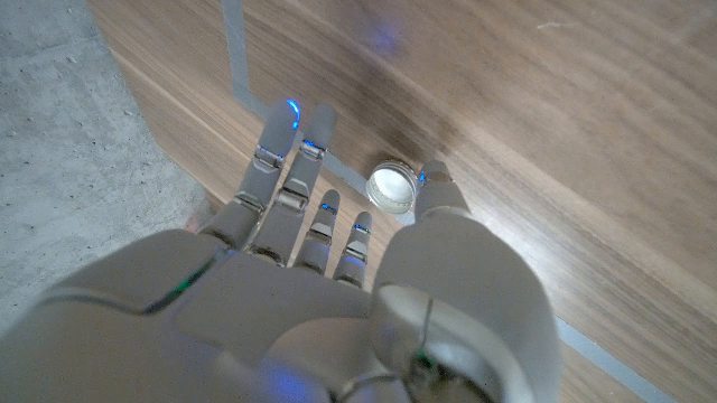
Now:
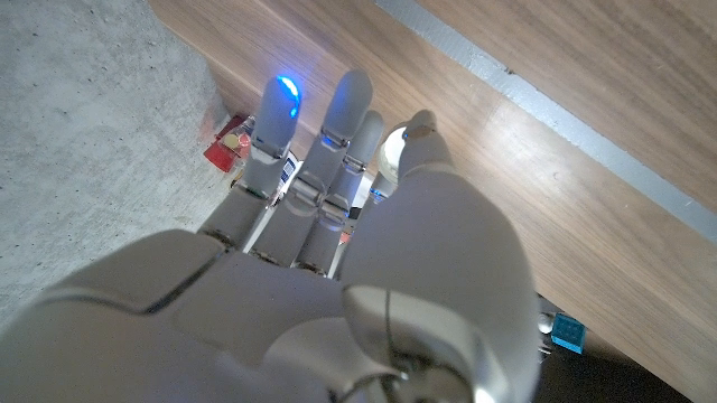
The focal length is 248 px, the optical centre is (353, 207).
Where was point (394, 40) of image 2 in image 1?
[361, 206]
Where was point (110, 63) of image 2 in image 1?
[99, 181]
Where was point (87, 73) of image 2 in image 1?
[71, 191]
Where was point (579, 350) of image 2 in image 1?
out of view
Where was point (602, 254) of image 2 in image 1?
out of view
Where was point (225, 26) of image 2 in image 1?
[215, 163]
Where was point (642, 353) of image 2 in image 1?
out of view
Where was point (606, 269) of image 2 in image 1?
out of view
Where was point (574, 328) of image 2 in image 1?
out of view
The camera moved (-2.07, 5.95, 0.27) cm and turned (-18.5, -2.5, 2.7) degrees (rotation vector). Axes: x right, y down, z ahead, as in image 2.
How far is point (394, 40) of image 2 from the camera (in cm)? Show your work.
In image 1: (361, 206)
Lens distortion: small, but non-square pixels can throw off triangulation
Depth ≈ 21.7 cm
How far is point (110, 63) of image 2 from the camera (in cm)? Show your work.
In image 1: (99, 181)
Lens distortion: small, but non-square pixels can throw off triangulation
Depth ≈ 38.6 cm
